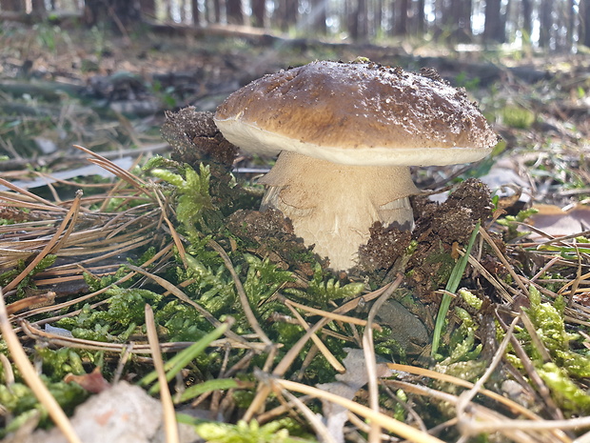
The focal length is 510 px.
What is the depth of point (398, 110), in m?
0.141
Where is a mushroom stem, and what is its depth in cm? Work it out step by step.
Location: (338, 202)
Endpoints: (265, 194), (412, 213)
Size in pixels = √((412 − 265)² + (213 − 194)²) = 148 px
Physical size ≈ 4.9 cm
Distance = focal length × physical size ÷ size in pixels = 510 × 4.9 ÷ 148 = 16.9 cm
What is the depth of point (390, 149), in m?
0.136
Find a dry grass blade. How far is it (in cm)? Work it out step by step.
Location: (122, 346)
Endpoints: (23, 331), (263, 350)
Size in pixels = √((263 − 23)² + (350 − 331)²) = 241 px
Physical size ≈ 6.4 cm
Distance = focal length × physical size ÷ size in pixels = 510 × 6.4 ÷ 241 = 13.5 cm
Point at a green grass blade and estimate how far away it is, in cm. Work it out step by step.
Location: (452, 290)
Endpoints: (430, 354), (478, 222)
Size in pixels = √((478 − 430)² + (354 − 222)²) = 140 px
Physical size ≈ 4.4 cm
Distance = focal length × physical size ÷ size in pixels = 510 × 4.4 ÷ 140 = 16.0 cm
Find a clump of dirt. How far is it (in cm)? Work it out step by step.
Location: (430, 235)
Endpoints: (369, 271), (489, 195)
Size in pixels = √((489 − 369)² + (271 − 195)²) = 142 px
Physical size ≈ 4.6 cm
Distance = focal length × physical size ÷ size in pixels = 510 × 4.6 ÷ 142 = 16.5 cm
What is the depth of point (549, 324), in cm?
14.3
